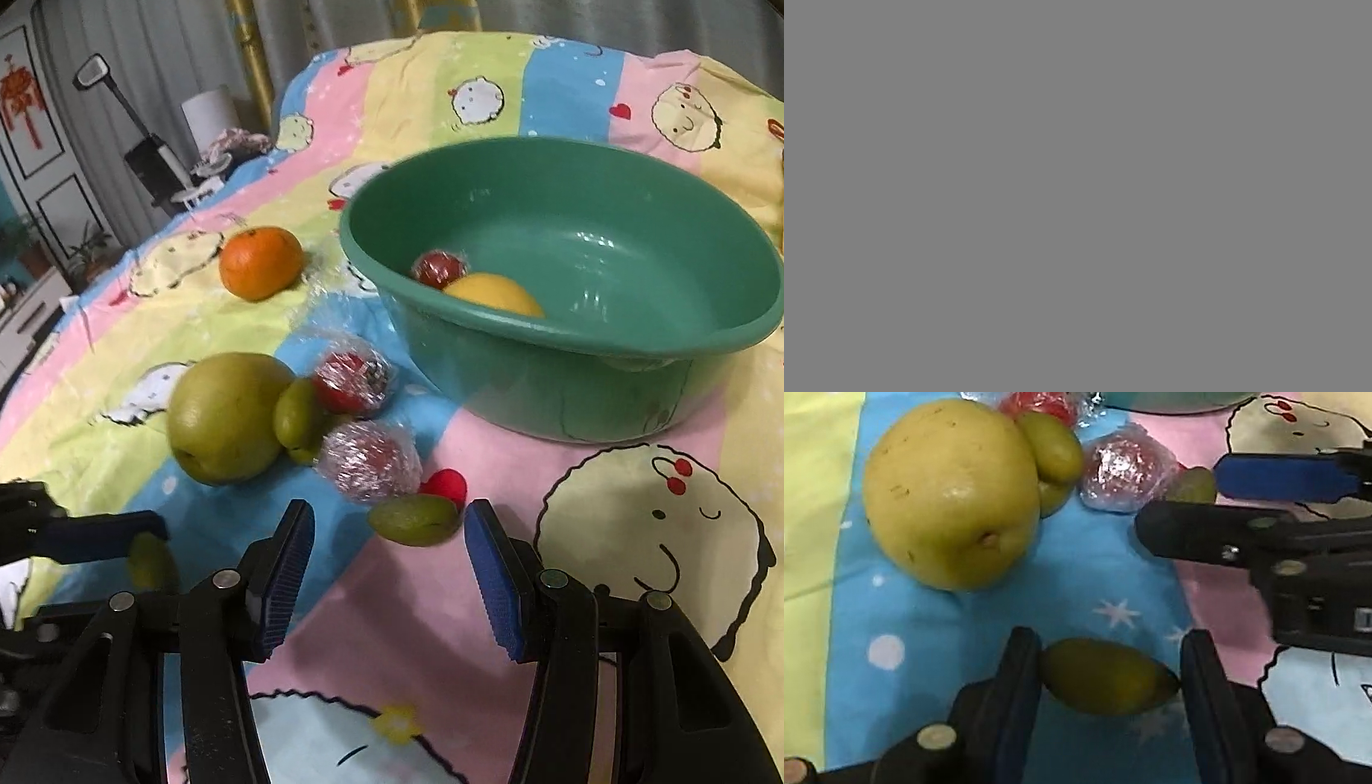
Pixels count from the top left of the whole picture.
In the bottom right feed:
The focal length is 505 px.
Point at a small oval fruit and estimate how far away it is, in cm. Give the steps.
Location: (1108, 676)
Endpoints: (1100, 716), (1117, 642)
Apparent span = √((1117 − 1100)² + (716 − 642)²) = 76 px
Real span ≈ 1.8 cm
Depth = focal length × real span ÷ apparent span = 505 × 1.8 ÷ 76 = 12.0 cm
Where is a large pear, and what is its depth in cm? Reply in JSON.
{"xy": [950, 494], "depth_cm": 12.6}
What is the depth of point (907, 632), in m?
0.14
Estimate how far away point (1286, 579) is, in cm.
10.2
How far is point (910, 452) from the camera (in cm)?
12.7
